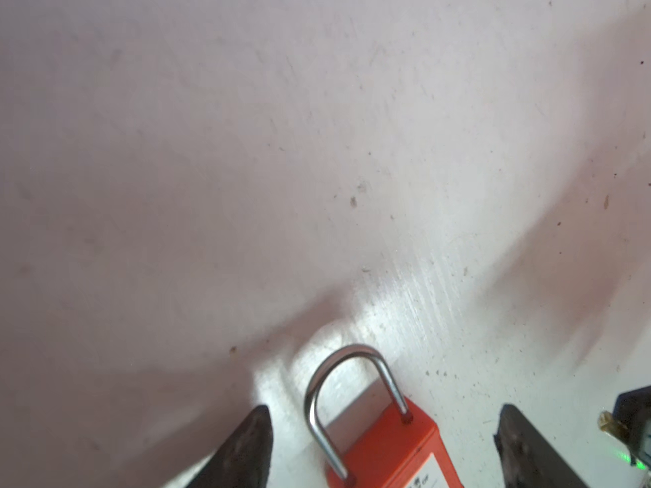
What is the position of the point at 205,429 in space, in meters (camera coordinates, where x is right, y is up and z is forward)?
(-0.032, -0.048, 0.101)

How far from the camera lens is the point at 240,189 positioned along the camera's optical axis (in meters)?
0.094

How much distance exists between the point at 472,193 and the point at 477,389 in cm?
8.9

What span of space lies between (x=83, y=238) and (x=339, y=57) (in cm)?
7.7

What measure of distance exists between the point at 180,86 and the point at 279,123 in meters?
0.024

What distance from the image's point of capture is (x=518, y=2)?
0.127m

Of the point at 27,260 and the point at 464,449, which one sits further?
the point at 464,449

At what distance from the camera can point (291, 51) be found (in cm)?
9.3

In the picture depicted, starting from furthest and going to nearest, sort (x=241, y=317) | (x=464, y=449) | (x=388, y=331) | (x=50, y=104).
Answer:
(x=464, y=449), (x=388, y=331), (x=241, y=317), (x=50, y=104)

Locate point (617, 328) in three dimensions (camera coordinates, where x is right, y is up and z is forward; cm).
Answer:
(21.9, -6.0, 21.8)

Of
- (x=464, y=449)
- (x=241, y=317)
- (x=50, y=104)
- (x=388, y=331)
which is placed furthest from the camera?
(x=464, y=449)

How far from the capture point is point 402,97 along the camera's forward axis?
0.360 feet

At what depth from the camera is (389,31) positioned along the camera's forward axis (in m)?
0.104

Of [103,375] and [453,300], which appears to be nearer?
[103,375]

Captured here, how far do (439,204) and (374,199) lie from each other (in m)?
0.030

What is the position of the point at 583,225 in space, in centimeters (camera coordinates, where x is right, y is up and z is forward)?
(15.3, 1.0, 17.5)

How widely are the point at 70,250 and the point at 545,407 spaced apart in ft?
0.766

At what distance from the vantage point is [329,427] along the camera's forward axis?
118mm

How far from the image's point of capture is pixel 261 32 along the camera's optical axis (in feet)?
0.294

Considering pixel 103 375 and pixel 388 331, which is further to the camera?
pixel 388 331

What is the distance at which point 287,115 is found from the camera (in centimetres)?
9.6

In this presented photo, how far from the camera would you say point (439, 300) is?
13.2cm

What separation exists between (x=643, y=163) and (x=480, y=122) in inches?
7.09
